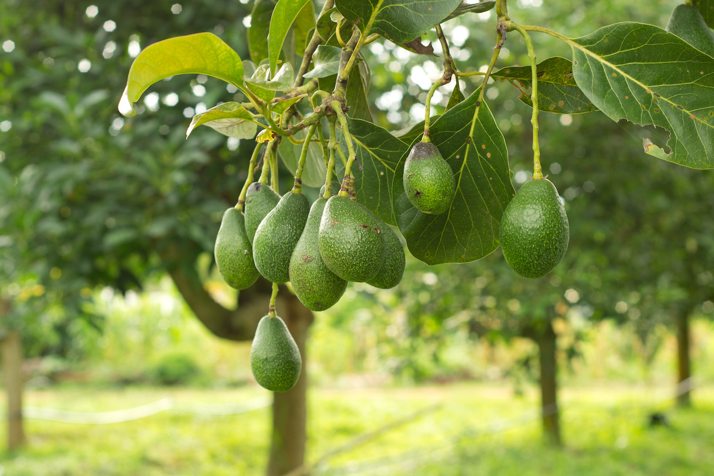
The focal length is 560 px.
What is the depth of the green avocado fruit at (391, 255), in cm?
65.3
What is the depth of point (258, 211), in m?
0.708
